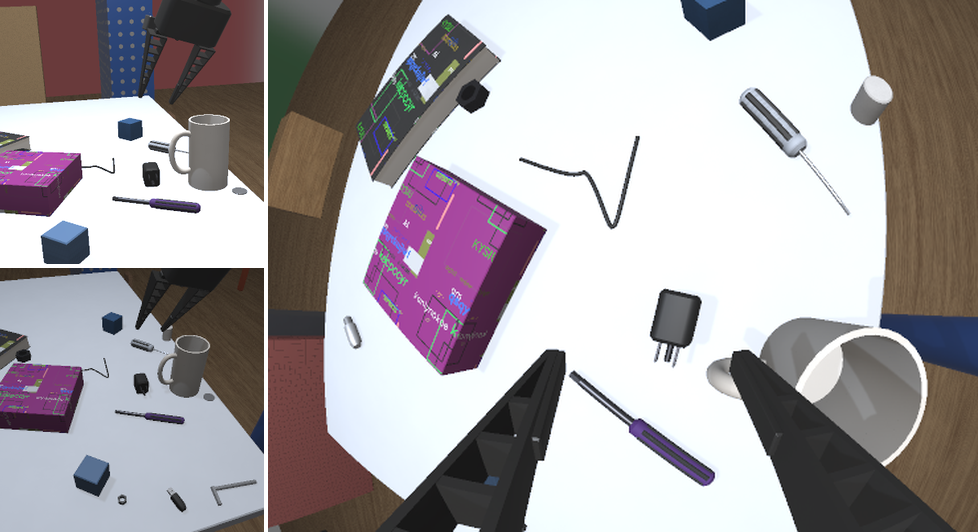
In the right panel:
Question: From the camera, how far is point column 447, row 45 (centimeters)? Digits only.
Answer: 31.9

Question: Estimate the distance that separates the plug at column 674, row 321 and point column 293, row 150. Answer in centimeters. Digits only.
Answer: 232.0

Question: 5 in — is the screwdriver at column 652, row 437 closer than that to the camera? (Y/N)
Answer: N

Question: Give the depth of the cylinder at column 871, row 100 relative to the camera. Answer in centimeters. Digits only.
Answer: 18.7

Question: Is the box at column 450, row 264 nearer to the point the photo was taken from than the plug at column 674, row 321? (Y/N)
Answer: N

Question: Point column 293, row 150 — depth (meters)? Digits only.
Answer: 1.256

